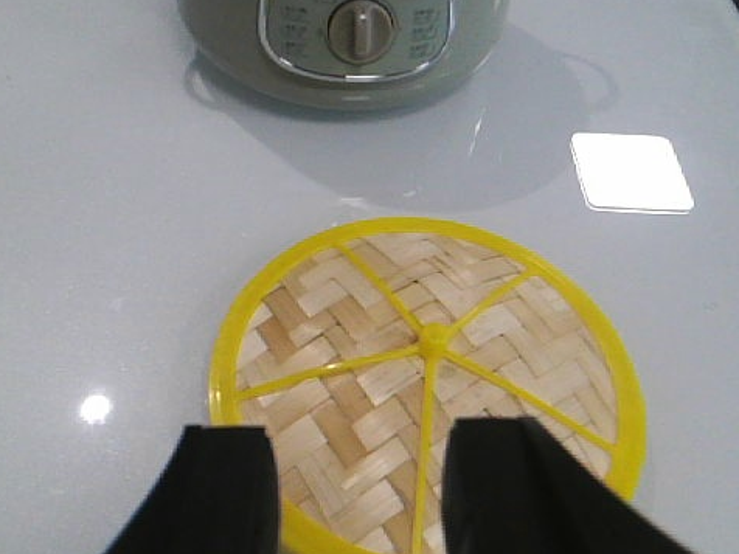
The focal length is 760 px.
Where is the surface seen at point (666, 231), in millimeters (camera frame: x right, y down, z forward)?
(190, -29, 497)

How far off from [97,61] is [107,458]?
0.324m

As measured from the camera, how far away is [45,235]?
45.0 centimetres

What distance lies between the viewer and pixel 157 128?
51.9cm

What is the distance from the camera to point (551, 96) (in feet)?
1.904

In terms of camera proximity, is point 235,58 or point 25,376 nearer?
point 25,376

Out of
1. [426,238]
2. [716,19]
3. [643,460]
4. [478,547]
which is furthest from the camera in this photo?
[716,19]

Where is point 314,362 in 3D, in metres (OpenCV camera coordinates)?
(-0.027, 0.042, 0.374)

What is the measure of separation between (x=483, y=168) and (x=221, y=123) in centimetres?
18.4

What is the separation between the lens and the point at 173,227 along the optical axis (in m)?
0.463

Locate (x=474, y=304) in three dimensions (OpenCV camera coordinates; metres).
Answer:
(0.055, 0.015, 0.400)

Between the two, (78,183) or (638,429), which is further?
(78,183)

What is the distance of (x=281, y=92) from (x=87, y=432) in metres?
0.255

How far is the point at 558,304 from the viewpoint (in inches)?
16.52

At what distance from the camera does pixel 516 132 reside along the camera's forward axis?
1.803 ft

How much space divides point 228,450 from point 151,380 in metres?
0.311

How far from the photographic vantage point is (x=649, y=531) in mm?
81

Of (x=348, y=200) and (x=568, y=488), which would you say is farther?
(x=348, y=200)

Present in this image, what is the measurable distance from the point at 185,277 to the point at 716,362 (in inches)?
11.93

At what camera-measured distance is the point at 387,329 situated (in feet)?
1.255

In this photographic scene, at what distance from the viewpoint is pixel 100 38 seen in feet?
1.901

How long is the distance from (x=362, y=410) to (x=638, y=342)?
0.178m

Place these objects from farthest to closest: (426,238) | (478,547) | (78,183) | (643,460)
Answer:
(78,183) → (426,238) → (643,460) → (478,547)
